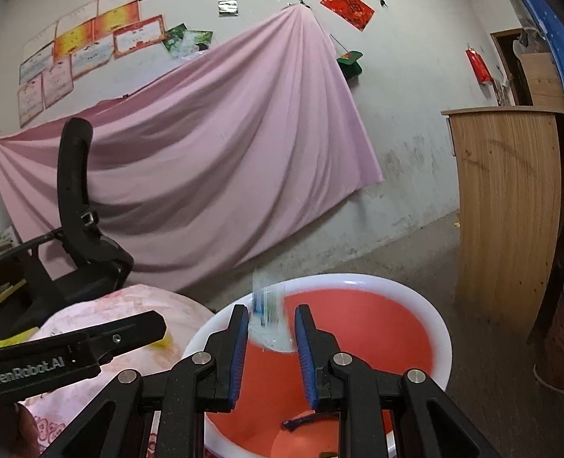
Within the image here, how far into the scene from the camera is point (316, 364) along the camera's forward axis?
0.246ft

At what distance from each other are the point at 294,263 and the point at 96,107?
1261 mm

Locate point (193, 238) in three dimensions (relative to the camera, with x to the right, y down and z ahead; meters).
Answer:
(-0.391, 0.039, 1.042)

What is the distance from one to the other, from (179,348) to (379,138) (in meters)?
1.43

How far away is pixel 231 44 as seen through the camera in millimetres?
930

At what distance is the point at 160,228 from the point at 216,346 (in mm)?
1040

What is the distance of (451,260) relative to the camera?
109.6cm

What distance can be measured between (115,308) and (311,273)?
1.11m

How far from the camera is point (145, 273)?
3.163 ft

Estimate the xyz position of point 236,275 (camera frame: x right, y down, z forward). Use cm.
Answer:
(-22.6, 23.1, 120.2)

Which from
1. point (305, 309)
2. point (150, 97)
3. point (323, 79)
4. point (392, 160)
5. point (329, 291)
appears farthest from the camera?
point (392, 160)

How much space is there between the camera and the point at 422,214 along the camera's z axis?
151.7 cm

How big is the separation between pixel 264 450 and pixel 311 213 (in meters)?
1.03

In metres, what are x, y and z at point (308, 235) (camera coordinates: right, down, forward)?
(0.134, 0.034, 1.269)

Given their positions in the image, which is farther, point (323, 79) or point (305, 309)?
point (323, 79)

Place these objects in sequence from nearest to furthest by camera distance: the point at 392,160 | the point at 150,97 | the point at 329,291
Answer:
the point at 329,291 → the point at 150,97 → the point at 392,160

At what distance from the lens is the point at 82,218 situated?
0.55 meters

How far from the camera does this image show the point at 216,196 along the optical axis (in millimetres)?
1061

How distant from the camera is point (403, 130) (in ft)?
4.41

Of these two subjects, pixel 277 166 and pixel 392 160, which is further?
pixel 392 160

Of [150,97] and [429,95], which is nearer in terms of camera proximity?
[150,97]

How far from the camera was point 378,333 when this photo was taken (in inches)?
11.37

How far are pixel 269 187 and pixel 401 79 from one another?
3.942 ft
